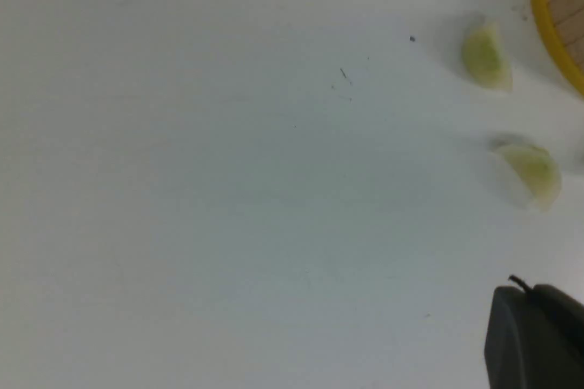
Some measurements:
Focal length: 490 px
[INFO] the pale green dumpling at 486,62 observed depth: 36.7 centimetres.
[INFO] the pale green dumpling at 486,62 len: 4.7 centimetres.
